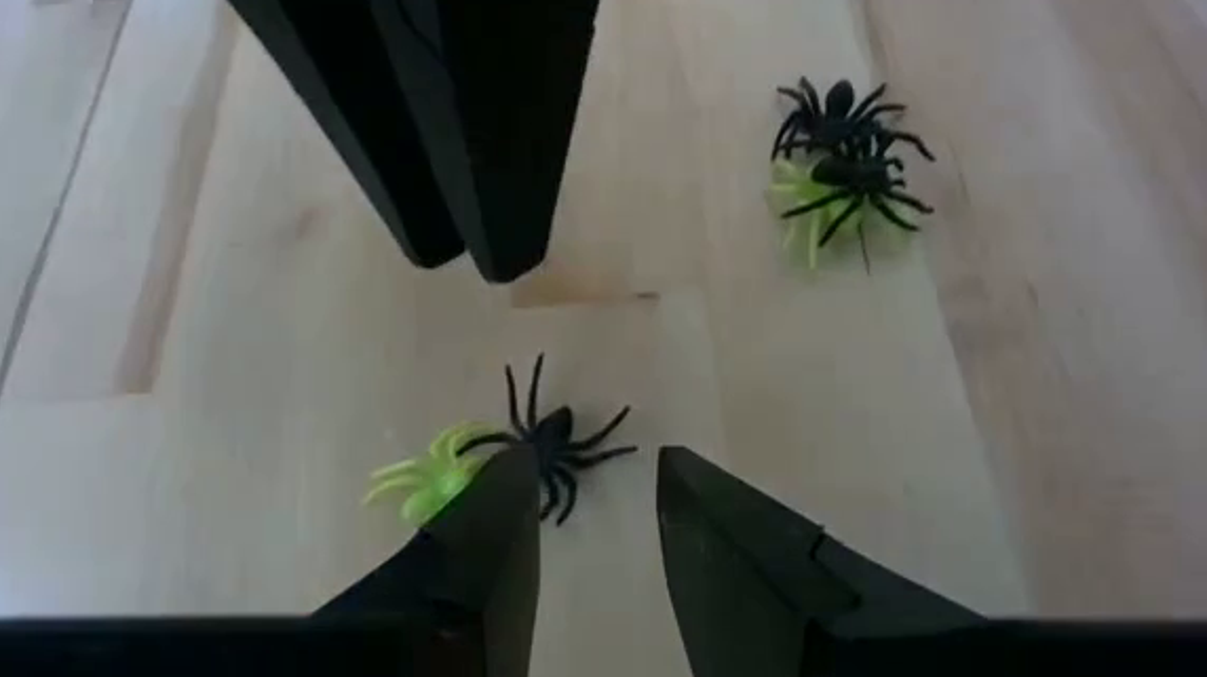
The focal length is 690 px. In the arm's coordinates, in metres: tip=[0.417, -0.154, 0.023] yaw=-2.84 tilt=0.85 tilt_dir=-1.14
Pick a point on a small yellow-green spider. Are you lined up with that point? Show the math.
Small yellow-green spider: pixel (796, 188)
Going straight down, the gripper lands at: (609, 515)
Offset right in the picture ≈ 0.044 m
Offset up in the picture ≈ 0.069 m
Picture right, in the arm's axes = (cos(yaw), sin(yaw)) = (cos(-2.84), sin(-2.84)) = (-0.955, -0.297)
Picture up, in the arm's axes = (-sin(yaw), cos(yaw)) = (0.297, -0.955)
Move = offset right · picture right + offset up · picture up = 0.044 · (-0.955, -0.297) + 0.069 · (0.297, -0.955) = (-0.022, -0.079) m
Target = tip + move = (0.417, -0.154) + (-0.022, -0.079) = (0.395, -0.233) m
Length of the move = √((-0.022)² + (-0.079)²) = 0.082 m
Lined up (within 0.02 m)? 0.082 ≥ 0.02, so no
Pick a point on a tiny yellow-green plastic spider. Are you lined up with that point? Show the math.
Tiny yellow-green plastic spider: pixel (439, 473)
Going straight down, the gripper lands at: (609, 515)
Offset right in the picture ≈ -0.034 m
Offset up in the picture ≈ 0.011 m
Picture right, in the arm's axes = (cos(yaw), sin(yaw)) = (cos(-2.84), sin(-2.84)) = (-0.955, -0.297)
Picture up, in the arm's axes = (-sin(yaw), cos(yaw)) = (0.297, -0.955)
Move = offset right · picture right + offset up · picture up = -0.034 · (-0.955, -0.297) + 0.011 · (0.297, -0.955) = (0.036, 0.000) m
Target = tip + move = (0.417, -0.154) + (0.036, 0.000) = (0.453, -0.154) m
Length of the move = √(0.036² + 0.000²) = 0.036 m
Lined up (within 0.02 m)? 0.036 ≥ 0.02, so no
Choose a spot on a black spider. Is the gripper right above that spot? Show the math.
Black spider: pixel (834, 125)
Going straight down, the gripper lands at: (609, 515)
Offset right in the picture ≈ 0.056 m
Offset up in the picture ≈ 0.084 m
Picture right, in the arm's axes = (cos(yaw), sin(yaw)) = (cos(-2.84), sin(-2.84)) = (-0.955, -0.297)
Picture up, in the arm's axes = (-sin(yaw), cos(yaw)) = (0.297, -0.955)
Move = offset right · picture right + offset up · picture up = 0.056 · (-0.955, -0.297) + 0.084 · (0.297, -0.955) = (-0.029, -0.097) m
Target = tip + move = (0.417, -0.154) + (-0.029, -0.097) = (0.388, -0.251) m
Length of the move = √((-0.029)² + (-0.097)²) = 0.101 m
Lined up (within 0.02 m)? 0.101 ≥ 0.02, so no
